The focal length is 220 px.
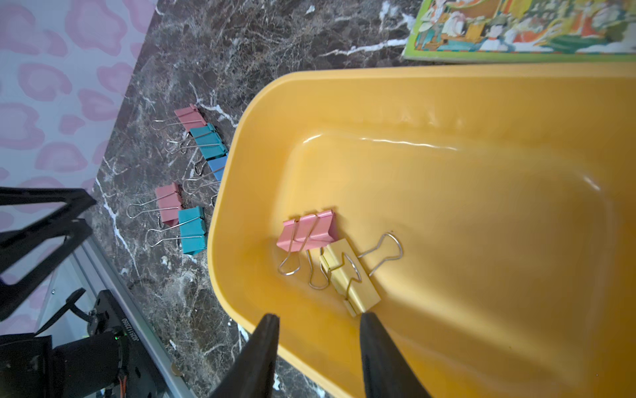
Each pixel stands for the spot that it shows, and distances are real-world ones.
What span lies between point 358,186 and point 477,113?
9.0 cm

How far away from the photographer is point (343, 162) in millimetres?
196

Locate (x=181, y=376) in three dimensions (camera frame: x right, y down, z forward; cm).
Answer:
(-16.1, 19.7, 26.5)

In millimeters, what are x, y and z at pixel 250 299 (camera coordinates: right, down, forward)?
(-48, 69, 164)

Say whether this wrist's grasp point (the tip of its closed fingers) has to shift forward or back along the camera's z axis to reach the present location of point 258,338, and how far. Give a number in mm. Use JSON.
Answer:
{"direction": "back", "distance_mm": 18}

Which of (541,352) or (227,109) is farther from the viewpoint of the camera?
(227,109)

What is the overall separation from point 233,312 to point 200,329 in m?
0.147

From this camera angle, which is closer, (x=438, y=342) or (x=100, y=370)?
(x=438, y=342)

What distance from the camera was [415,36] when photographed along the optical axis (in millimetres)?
182

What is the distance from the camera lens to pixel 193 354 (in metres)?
0.258

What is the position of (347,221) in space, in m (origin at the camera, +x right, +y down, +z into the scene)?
(0.027, 0.017, 0.187)

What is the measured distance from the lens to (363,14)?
211mm

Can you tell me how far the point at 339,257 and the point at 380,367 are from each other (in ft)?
0.336

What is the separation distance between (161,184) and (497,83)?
0.391 meters

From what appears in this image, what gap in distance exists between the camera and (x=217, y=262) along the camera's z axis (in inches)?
6.64

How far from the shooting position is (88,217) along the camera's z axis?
17.15 inches

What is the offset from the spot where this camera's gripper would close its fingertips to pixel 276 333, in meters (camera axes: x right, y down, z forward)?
(-0.017, 0.000, -0.004)

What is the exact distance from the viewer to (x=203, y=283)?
0.867ft

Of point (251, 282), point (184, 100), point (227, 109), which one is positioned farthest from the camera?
point (184, 100)

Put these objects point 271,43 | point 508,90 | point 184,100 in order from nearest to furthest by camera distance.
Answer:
point 508,90 → point 271,43 → point 184,100

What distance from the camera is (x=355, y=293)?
0.158m

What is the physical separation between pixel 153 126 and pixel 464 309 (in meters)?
0.460

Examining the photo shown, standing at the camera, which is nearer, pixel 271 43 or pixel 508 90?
pixel 508 90

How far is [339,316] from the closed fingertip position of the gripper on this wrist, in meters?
0.086

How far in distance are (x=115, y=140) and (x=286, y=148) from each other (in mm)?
422

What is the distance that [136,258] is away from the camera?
338 millimetres

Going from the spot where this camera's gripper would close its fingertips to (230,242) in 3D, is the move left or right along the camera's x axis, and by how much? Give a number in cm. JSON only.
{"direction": "left", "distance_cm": 6.9}
